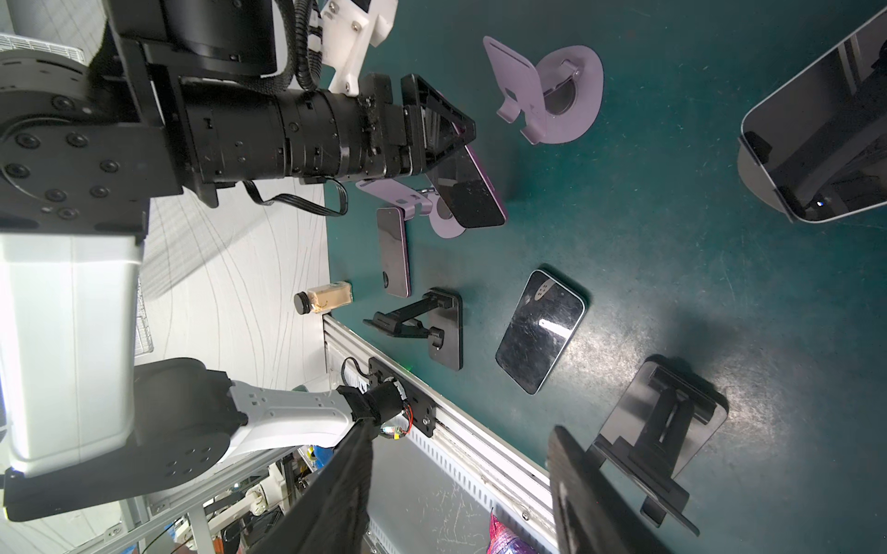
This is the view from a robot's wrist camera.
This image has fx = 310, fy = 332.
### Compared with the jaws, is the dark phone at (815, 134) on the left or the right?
right

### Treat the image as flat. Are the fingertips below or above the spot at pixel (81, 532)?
above

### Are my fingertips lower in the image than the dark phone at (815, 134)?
yes

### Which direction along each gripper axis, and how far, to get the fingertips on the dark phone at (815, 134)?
7.8 inches right, 2.9 inches up and 4.9 inches forward

